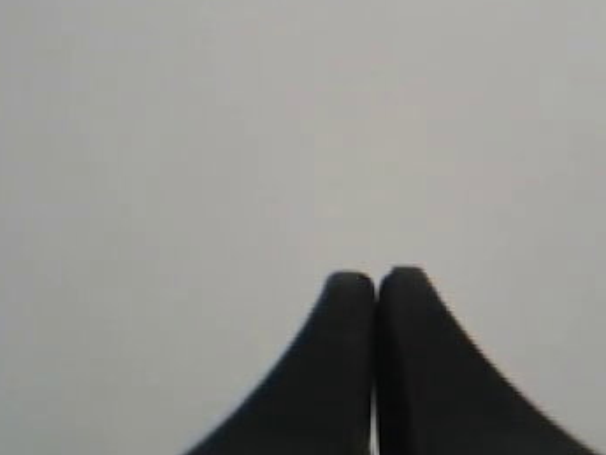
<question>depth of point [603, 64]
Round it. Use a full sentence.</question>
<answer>Point [603, 64] sits 15 in from the camera.</answer>
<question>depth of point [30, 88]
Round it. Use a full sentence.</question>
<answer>Point [30, 88] sits 18 in from the camera.</answer>
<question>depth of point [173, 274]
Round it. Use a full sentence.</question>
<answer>Point [173, 274] sits 14 in from the camera.</answer>
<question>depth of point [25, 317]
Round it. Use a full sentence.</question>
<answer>Point [25, 317] sits 15 in from the camera.</answer>
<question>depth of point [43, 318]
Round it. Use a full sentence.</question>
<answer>Point [43, 318] sits 14 in from the camera.</answer>
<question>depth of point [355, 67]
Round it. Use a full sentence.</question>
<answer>Point [355, 67] sits 16 in from the camera.</answer>
